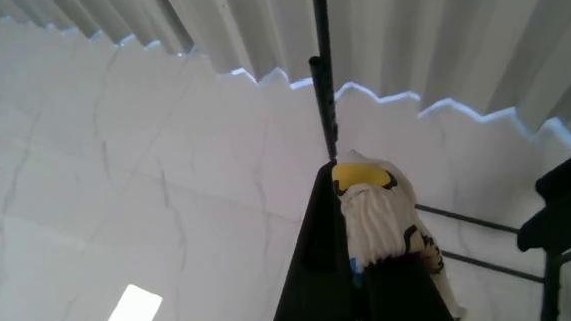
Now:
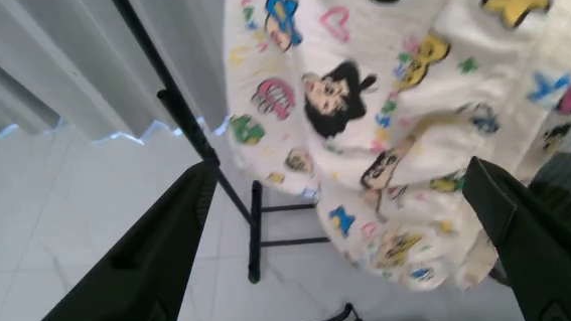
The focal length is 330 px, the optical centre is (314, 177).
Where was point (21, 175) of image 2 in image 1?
[153, 89]
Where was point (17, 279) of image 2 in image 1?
[132, 179]
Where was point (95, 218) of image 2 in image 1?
[202, 147]
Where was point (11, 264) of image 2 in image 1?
[130, 165]
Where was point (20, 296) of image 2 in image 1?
[132, 195]
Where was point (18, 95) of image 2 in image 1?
[169, 15]
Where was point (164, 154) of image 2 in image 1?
[277, 104]
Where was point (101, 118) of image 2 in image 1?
[230, 54]
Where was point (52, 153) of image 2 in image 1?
[181, 76]
